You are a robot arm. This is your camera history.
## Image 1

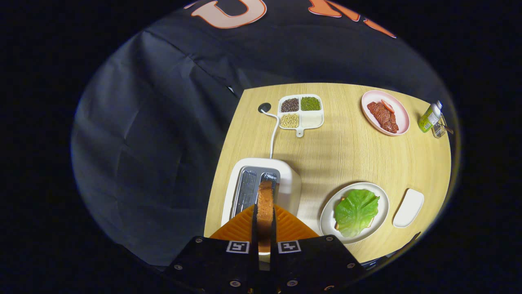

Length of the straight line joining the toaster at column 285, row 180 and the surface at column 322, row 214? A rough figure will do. 18 cm
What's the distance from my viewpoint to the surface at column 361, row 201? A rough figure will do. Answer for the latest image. 25 cm
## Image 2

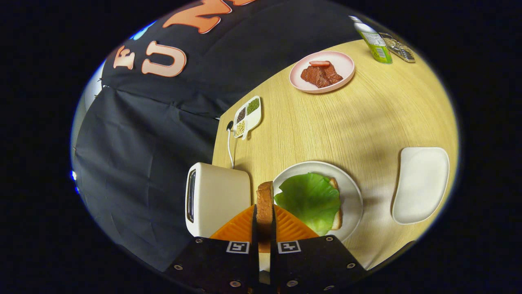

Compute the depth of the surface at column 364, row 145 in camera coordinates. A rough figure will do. 19 cm
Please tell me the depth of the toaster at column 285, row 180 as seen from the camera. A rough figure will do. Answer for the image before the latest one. 23 cm
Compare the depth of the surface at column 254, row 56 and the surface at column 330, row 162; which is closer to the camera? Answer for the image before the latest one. the surface at column 330, row 162
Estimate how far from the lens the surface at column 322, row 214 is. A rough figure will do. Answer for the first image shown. 28 cm
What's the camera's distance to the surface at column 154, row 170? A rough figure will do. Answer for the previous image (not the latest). 56 cm
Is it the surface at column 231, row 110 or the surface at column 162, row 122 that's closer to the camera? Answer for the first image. the surface at column 162, row 122
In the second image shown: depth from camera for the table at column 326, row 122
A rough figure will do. 26 cm
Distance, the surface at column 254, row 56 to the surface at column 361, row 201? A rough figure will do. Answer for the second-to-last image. 83 cm
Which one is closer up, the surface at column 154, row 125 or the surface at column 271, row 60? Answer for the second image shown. the surface at column 271, row 60
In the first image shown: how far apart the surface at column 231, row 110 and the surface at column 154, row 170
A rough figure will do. 69 cm
